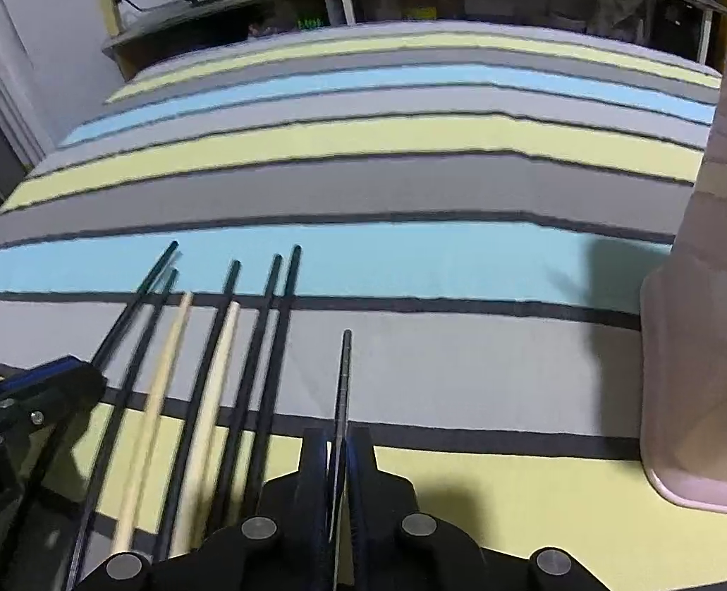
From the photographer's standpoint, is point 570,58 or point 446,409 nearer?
point 446,409

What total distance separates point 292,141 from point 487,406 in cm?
20.5

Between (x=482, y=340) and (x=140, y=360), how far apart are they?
14.0cm

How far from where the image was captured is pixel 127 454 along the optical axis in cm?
14.0

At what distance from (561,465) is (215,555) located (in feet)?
0.34

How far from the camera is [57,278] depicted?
0.22 metres

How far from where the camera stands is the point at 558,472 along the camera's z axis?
0.12 m

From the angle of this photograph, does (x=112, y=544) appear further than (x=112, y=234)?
No

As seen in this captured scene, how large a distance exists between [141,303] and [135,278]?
0.02 m

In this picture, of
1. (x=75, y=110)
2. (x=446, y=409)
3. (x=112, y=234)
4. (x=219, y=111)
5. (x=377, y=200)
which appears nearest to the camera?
(x=446, y=409)

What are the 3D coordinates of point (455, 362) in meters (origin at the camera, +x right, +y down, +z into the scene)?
(0.032, 0.023, 0.148)

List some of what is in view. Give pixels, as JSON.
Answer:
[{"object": "thin dark metal chopstick", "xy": [343, 376]}]

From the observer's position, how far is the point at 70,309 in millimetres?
197

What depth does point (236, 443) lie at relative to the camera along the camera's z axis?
0.453 ft

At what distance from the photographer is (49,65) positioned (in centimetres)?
85.5

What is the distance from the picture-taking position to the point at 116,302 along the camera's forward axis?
7.64 inches

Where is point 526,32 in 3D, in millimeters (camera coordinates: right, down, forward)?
(182, -291, 389)

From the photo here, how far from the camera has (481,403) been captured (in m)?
0.14
